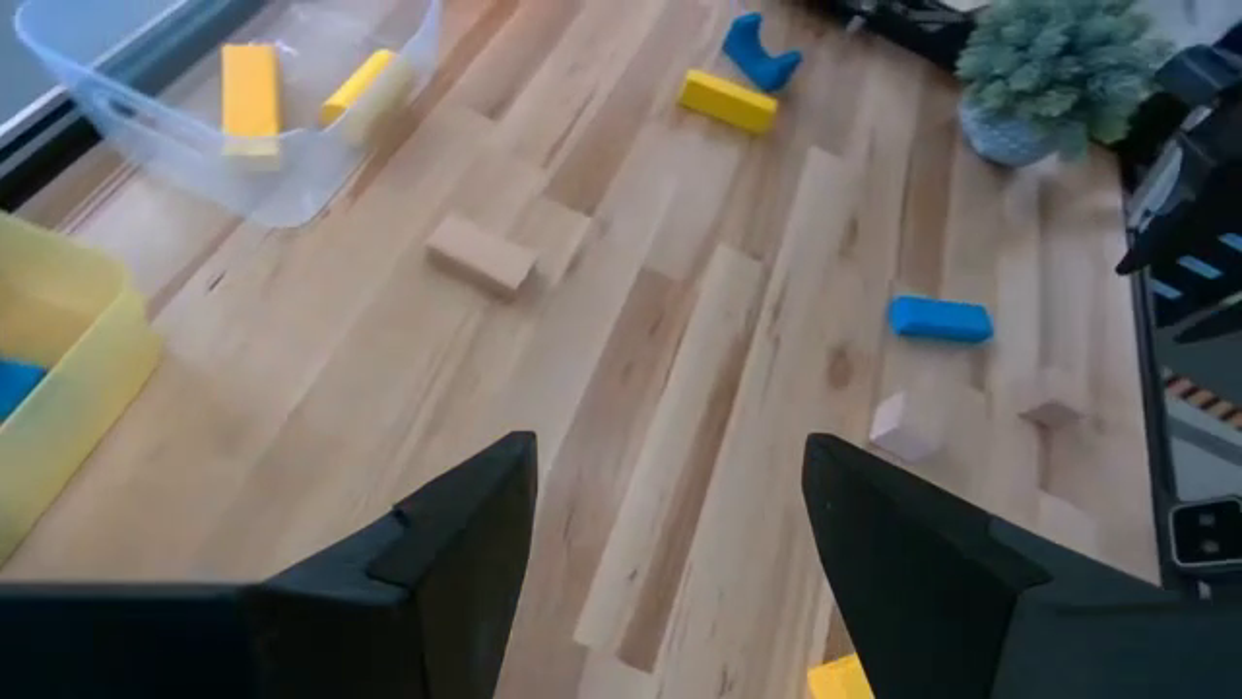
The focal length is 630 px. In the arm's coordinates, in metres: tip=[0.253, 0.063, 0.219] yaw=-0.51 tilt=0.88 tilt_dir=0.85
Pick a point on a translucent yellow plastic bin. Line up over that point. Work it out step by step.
Translucent yellow plastic bin: pixel (53, 435)
Spot straight below the gripper: (530, 618)
Gap right in the picture ≈ -0.206 m
Gap up in the picture ≈ 0.060 m
Picture right, in the arm's axes = (cos(yaw), sin(yaw)) = (cos(-0.51), sin(-0.51)) = (0.873, -0.488)
Picture up, in the arm's axes = (-sin(yaw), cos(yaw)) = (0.488, 0.873)
Move = gap right × picture right + gap up × picture up = -0.206 × (0.873, -0.488) + 0.060 × (0.488, 0.873) = (-0.151, 0.153) m
New position = tip + move = (0.253, 0.063) + (-0.151, 0.153) = (0.102, 0.216) m
Distance to move = √((-0.151)² + 0.153²) = 0.215 m
Already lined up (within 0.02 m)? 0.215 ≥ 0.02, so no
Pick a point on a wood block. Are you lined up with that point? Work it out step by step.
Wood block: pixel (476, 253)
Spot straight below the gripper: (530, 618)
Gap right in the picture ≈ -0.048 m
Gap up in the picture ≈ 0.201 m
Picture right, in the arm's axes = (cos(yaw), sin(yaw)) = (cos(-0.51), sin(-0.51)) = (0.873, -0.488)
Picture up, in the arm's axes = (-sin(yaw), cos(yaw)) = (0.488, 0.873)
Move = gap right × picture right + gap up × picture up = -0.048 × (0.873, -0.488) + 0.201 × (0.488, 0.873) = (0.056, 0.199) m
New position = tip + move = (0.253, 0.063) + (0.056, 0.199) = (0.309, 0.262) m
Distance to move = √(0.056² + 0.199²) = 0.207 m
Lined up (within 0.02 m)? 0.207 ≥ 0.02, so no
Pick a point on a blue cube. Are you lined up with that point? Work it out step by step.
Blue cube: pixel (955, 321)
Spot straight below the gripper: (530, 618)
Gap right in the picture ≈ 0.292 m
Gap up in the picture ≈ 0.203 m
Picture right, in the arm's axes = (cos(yaw), sin(yaw)) = (cos(-0.51), sin(-0.51)) = (0.873, -0.488)
Picture up, in the arm's axes = (-sin(yaw), cos(yaw)) = (0.488, 0.873)
Move = gap right × picture right + gap up × picture up = 0.292 × (0.873, -0.488) + 0.203 × (0.488, 0.873) = (0.354, 0.035) m
New position = tip + move = (0.253, 0.063) + (0.354, 0.035) = (0.607, 0.098) m
Distance to move = √(0.354² + 0.035²) = 0.356 m
Lined up (within 0.02 m)? 0.356 ≥ 0.02, so no
